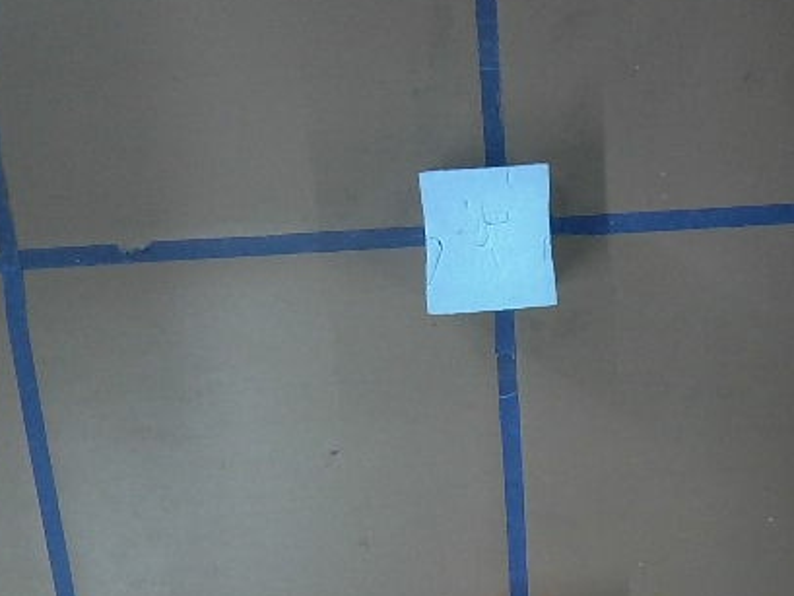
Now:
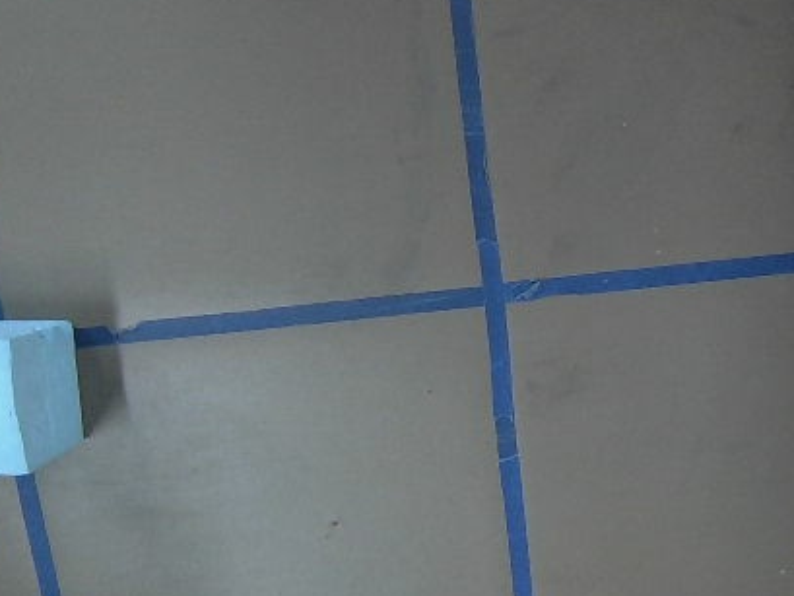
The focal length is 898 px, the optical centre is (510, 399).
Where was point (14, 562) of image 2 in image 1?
[15, 477]
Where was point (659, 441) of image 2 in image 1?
[656, 385]
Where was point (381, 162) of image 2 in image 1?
[396, 93]
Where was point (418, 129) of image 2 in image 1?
[434, 61]
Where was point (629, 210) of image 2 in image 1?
[639, 153]
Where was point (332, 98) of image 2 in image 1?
[351, 26]
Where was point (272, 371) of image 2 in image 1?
[279, 298]
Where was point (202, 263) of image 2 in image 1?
[214, 186]
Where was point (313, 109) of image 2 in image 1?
[331, 37]
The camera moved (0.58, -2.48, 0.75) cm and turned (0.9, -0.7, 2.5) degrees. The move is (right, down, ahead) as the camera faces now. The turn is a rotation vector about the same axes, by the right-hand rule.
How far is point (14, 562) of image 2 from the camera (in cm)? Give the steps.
Match in image 1: (15, 477)
Lens distortion: small
With the camera's turn undone = (15, 477) rotated by (-0.9, 0.7, -2.5) degrees = (33, 512)
Parallax in y = 512 - 562 = -50 px
Pixels from centre = 512 - 399 = 113 px
Depth = (focal length × move down - pixels from centre × move ahead) / parallax = (898 × (-2.48) - 113 × 0.75) / (-50) = (-2227.04 - 84.75) / (-50) = -2311.79 / (-50) = 46.2 cm
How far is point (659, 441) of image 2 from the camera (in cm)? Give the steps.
Match in image 1: (656, 385)
Lens distortion: small
With the camera's turn undone = (656, 385) rotated by (-0.9, 0.7, -2.5) degrees = (667, 392)
Parallax in y = 392 - 441 = -49 px
Pixels from centre = 392 - 399 = -7 px
Depth = (focal length × move down - pixels from centre × move ahead) / parallax = (898 × (-2.48) - (-7) × 0.75) / (-49) = (-2227.04 - (-5.25)) / (-49) = -2221.79 / (-49) = 45.3 cm
